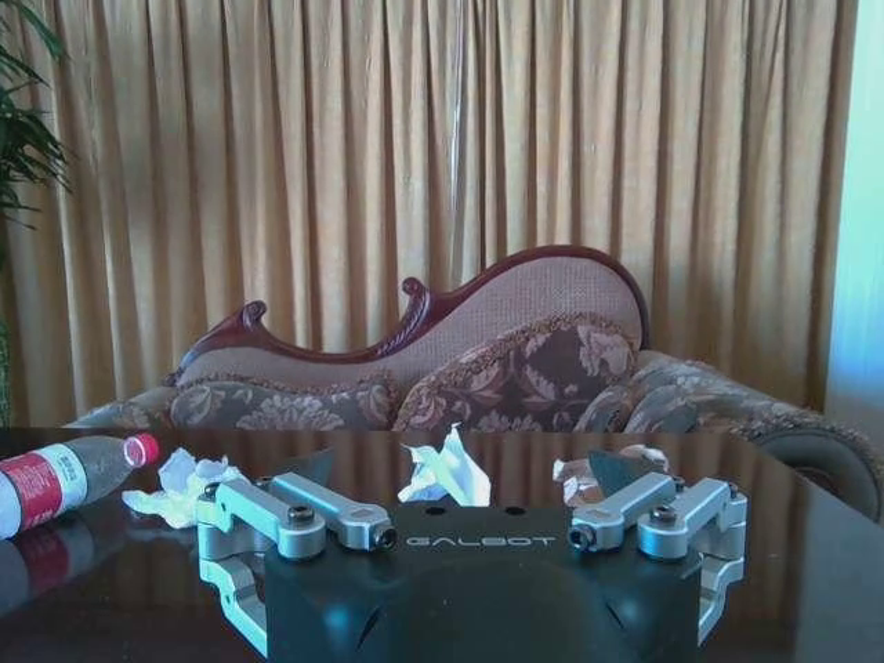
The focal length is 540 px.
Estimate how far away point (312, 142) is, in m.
2.35
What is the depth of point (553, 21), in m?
2.28
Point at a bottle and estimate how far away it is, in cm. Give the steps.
Location: (53, 479)
Opposite edges: (59, 444), (84, 502)
Span in pixels = √((84 - 59)² + (502 - 444)²) = 63 px
Real span ≈ 5.8 cm
Distance = focal length · real span / span in pixels = 540 · 5.8 / 63 = 49.7 cm
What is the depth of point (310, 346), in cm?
245.6
